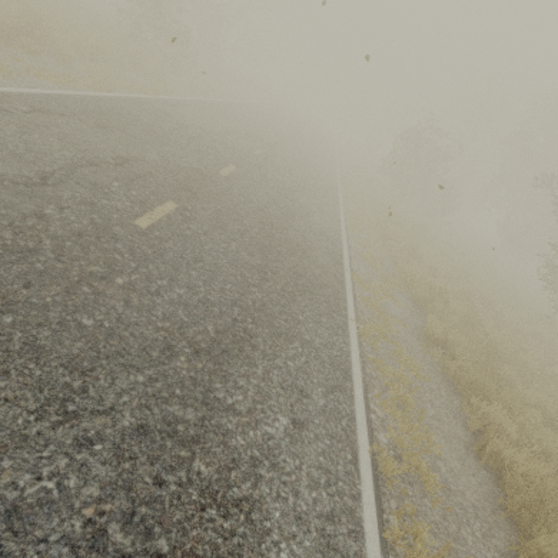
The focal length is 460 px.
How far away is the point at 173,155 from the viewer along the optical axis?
33.6 feet

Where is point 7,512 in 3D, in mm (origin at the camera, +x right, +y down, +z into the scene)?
(-1465, 1274, 2684)

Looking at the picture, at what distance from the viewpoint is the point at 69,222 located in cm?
557

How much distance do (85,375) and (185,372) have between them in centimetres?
92

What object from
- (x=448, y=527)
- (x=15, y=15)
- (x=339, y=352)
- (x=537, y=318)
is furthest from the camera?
(x=537, y=318)

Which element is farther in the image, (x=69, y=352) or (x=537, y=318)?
(x=537, y=318)

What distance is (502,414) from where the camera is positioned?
701 centimetres

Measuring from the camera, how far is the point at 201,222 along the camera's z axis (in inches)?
305

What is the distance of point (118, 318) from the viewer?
456 cm

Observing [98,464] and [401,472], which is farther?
[401,472]

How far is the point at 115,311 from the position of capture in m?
4.63

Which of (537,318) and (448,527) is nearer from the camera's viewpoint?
(448,527)

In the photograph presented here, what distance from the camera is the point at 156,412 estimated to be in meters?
3.83

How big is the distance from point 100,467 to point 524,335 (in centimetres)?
1473

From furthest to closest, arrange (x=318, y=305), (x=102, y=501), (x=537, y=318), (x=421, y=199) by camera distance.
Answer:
(x=421, y=199) → (x=537, y=318) → (x=318, y=305) → (x=102, y=501)

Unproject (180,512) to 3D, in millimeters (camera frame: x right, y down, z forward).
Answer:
(-648, 1582, 3218)

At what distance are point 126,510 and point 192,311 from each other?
2.57 m

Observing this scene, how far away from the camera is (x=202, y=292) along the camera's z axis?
5.83 metres

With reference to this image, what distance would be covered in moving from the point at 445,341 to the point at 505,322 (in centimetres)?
637

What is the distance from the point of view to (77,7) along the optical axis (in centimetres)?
2156

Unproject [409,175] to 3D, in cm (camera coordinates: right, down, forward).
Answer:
(870, -686, 2932)
